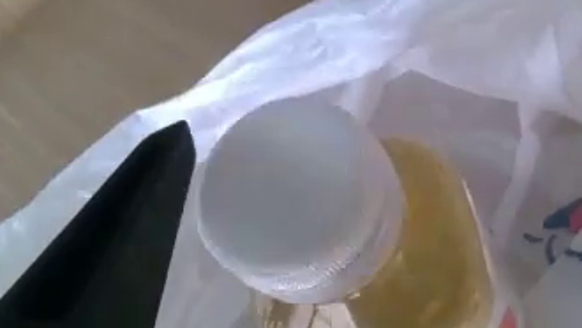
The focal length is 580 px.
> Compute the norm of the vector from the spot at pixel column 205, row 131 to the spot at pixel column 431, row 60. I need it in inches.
3.9
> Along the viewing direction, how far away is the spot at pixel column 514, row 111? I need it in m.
0.267
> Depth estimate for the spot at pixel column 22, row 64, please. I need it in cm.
53.2
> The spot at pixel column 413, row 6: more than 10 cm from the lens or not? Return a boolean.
True
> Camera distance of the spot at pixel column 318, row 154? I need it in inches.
3.9
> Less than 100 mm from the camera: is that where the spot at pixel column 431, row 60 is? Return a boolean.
False
